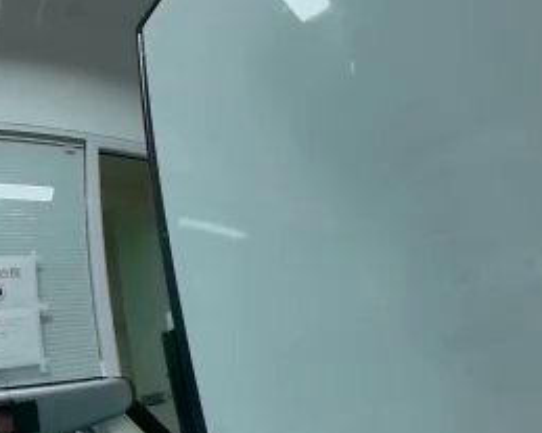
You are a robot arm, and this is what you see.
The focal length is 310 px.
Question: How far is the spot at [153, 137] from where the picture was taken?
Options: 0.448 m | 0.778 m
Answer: 0.448 m

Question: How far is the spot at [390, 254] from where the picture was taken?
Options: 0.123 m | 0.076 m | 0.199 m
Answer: 0.199 m

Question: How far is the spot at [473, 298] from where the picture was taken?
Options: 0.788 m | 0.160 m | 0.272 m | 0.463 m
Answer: 0.160 m

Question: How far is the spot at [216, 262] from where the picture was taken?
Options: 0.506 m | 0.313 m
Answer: 0.313 m

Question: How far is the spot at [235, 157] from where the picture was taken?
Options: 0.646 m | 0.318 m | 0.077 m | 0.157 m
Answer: 0.318 m

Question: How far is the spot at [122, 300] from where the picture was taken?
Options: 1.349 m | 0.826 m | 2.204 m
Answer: 1.349 m

